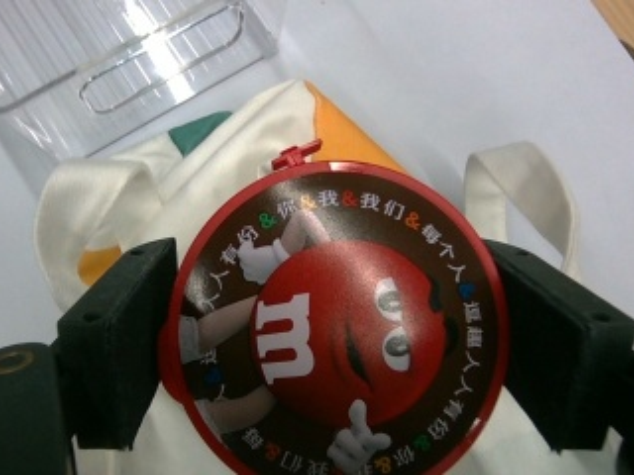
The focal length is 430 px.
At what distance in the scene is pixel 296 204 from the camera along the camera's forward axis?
0.259ft

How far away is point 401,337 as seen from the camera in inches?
3.07

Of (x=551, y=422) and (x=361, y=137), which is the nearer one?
(x=551, y=422)

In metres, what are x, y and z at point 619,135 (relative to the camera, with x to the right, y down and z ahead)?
(0.205, -0.070, 0.307)

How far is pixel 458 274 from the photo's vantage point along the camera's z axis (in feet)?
0.264

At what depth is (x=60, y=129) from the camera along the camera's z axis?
233mm

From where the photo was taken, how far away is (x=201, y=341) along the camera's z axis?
0.253 ft

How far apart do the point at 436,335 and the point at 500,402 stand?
135 mm

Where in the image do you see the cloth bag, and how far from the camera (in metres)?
(165, 198), 0.188 metres

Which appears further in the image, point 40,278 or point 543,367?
point 40,278

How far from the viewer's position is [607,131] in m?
0.306

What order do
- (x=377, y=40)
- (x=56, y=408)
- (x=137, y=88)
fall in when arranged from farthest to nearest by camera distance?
1. (x=377, y=40)
2. (x=137, y=88)
3. (x=56, y=408)

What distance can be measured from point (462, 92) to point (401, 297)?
0.248 m

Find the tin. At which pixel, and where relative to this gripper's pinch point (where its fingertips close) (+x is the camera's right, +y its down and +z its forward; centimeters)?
[333,321], offset (0.2, 0.9, -3.5)

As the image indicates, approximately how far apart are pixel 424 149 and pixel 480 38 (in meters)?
0.092

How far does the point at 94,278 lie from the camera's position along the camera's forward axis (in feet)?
0.657

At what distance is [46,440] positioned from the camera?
0.046 m

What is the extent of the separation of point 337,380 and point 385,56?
252 millimetres

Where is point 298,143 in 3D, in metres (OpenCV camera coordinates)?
(-0.009, -0.043, 0.197)
